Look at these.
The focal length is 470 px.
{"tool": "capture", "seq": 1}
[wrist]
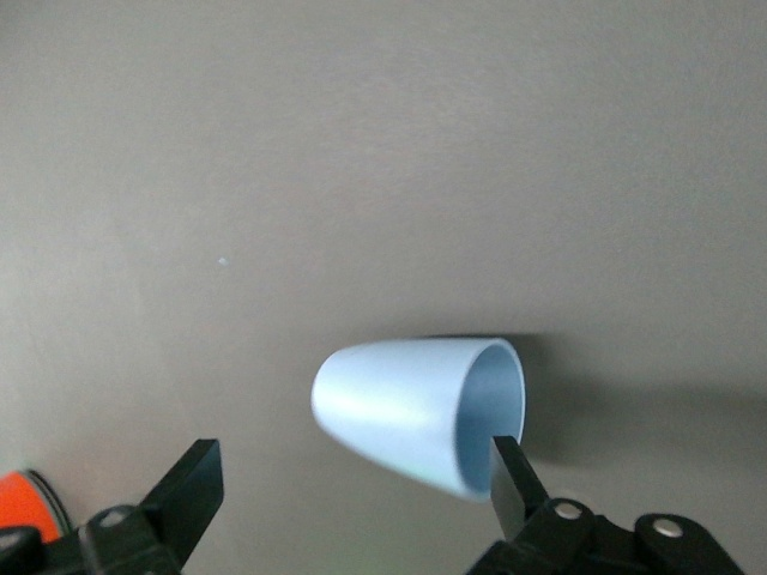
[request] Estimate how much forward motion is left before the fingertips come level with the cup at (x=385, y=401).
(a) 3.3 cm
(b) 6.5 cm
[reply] b
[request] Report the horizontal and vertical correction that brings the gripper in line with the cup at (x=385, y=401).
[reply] Right 0.9 cm, then up 0.3 cm
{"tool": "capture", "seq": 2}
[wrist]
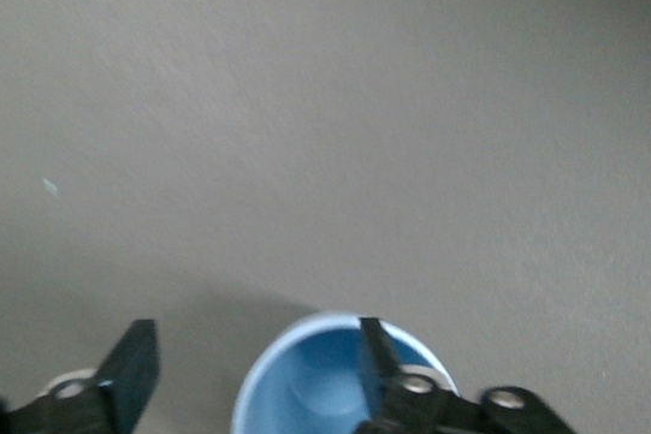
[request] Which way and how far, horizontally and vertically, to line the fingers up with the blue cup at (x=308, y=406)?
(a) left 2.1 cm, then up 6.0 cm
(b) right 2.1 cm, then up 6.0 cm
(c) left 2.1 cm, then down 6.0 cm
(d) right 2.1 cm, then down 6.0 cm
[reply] d
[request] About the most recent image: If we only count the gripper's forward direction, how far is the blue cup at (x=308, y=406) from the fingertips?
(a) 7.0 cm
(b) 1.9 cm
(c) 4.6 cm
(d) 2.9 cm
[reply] a
